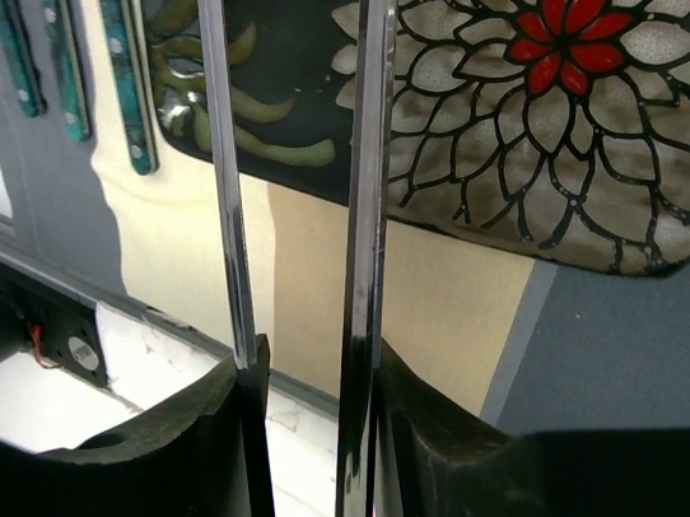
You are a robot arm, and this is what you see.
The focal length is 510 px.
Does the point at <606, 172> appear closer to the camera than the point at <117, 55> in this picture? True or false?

true

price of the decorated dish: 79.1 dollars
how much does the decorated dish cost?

79.1 dollars

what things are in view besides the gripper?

teal-handled utensils, a dark decorated tray or plate, a striped cloth-like surface

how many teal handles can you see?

three

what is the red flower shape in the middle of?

it's in the middle of the grey petal pattern outlined in black.

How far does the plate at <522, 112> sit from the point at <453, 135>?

roughly 0.021 meters

